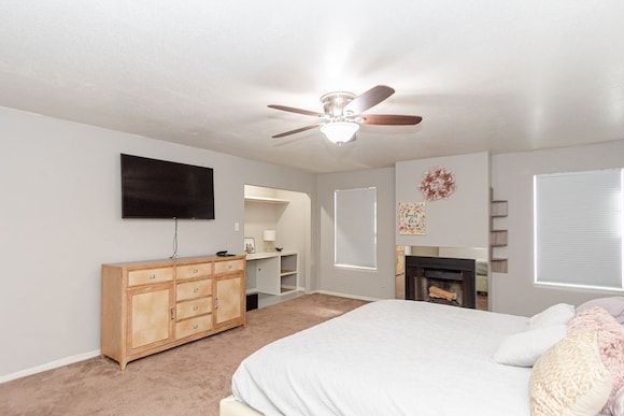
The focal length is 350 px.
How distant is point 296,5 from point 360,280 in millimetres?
5232

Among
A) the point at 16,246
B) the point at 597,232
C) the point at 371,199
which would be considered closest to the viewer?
the point at 16,246

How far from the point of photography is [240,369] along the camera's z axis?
78.2 inches

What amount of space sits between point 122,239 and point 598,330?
3.97 meters

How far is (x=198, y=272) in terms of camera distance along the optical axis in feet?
12.6

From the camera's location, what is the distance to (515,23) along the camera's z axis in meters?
1.77

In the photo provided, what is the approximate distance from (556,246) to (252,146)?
4.16 m

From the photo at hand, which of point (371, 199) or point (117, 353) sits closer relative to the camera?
point (117, 353)

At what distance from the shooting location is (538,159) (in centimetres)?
474

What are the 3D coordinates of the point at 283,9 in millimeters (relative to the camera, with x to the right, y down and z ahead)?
(-135, -921, 1620)

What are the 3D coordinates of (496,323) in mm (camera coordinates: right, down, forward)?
(1354, 850, 2583)

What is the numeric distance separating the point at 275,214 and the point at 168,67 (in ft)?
16.3

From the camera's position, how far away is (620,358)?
4.66 feet

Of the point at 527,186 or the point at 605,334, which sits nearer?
the point at 605,334

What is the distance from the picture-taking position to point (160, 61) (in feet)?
6.96

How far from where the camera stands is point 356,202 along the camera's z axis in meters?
6.38

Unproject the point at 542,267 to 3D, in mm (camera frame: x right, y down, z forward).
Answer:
(3064, 792, 4706)

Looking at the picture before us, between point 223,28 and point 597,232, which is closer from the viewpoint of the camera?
point 223,28

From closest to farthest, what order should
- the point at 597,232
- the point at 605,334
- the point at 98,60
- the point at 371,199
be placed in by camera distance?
the point at 605,334 → the point at 98,60 → the point at 597,232 → the point at 371,199

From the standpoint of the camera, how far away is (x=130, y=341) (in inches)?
126

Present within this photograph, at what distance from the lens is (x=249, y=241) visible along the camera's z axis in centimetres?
620

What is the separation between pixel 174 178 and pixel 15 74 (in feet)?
6.38

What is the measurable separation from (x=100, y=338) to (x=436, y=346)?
3.26m
